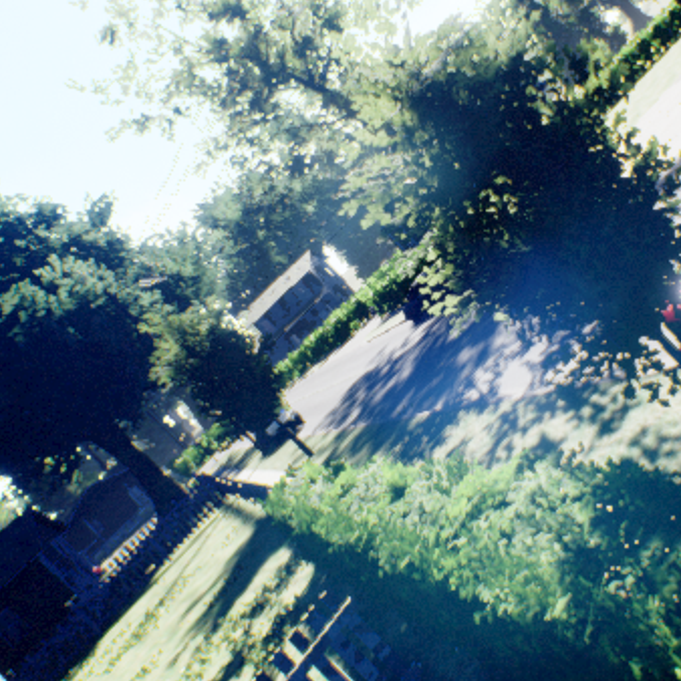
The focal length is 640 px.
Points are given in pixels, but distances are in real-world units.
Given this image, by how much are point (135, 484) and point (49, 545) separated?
42961 millimetres

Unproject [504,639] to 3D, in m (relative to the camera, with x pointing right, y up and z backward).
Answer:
(1.31, -2.30, -5.18)

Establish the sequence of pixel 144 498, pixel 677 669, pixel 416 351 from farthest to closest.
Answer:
pixel 144 498 > pixel 416 351 > pixel 677 669

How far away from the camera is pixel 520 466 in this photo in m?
5.27

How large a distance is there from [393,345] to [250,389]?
10358 mm

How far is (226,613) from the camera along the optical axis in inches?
665

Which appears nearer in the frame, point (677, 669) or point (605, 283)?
point (677, 669)

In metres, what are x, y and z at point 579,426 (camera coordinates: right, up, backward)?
(3.44, -1.21, -9.07)

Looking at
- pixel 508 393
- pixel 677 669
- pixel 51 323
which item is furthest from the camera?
pixel 51 323

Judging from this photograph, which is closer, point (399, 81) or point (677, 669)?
point (677, 669)

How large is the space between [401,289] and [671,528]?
39.2 metres

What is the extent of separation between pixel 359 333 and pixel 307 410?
52.4 feet

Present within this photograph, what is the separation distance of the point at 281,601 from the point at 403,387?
8981mm

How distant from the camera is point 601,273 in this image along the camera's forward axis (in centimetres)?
533

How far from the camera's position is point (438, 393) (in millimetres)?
17437

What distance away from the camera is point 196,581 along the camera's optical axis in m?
23.3

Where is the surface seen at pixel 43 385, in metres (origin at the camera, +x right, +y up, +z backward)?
(-17.85, -2.47, -42.71)

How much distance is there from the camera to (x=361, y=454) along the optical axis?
1839 centimetres

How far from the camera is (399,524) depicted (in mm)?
6761

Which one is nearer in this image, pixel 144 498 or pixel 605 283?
pixel 605 283

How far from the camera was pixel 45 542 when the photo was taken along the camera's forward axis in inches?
1529

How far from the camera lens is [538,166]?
5751 millimetres

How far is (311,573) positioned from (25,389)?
32.2 meters
